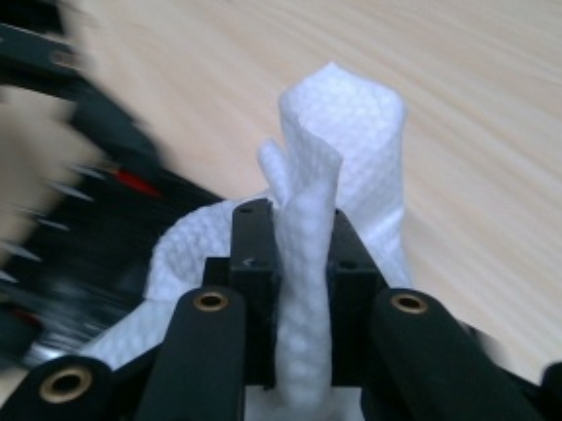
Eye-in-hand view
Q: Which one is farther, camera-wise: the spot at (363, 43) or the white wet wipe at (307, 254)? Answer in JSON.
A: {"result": "spot at (363, 43)"}
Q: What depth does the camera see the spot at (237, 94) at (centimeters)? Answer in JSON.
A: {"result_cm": 21.0}
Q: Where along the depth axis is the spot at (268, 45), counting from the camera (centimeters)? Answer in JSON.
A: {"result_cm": 23.6}
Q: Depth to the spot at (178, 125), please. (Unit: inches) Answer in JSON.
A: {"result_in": 7.7}
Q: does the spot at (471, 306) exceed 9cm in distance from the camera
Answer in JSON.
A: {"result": true}
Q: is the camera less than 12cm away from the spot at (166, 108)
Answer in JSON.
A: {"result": false}
